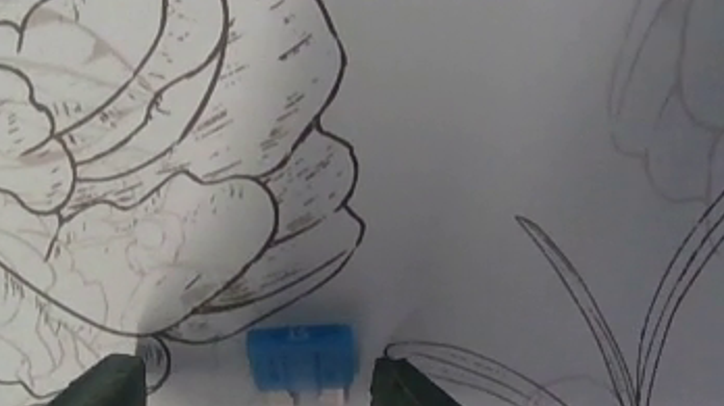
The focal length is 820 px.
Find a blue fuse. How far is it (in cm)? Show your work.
Pixel: (298, 359)
Endpoints: (248, 363), (356, 363)
Span in pixels = 356 − 248 = 108 px
Real span ≈ 2.0 cm
Distance = focal length × real span / span in pixels = 820 × 2.0 / 108 = 15.2 cm
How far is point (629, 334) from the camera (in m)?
0.145
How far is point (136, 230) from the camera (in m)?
0.142
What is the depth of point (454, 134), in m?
0.129
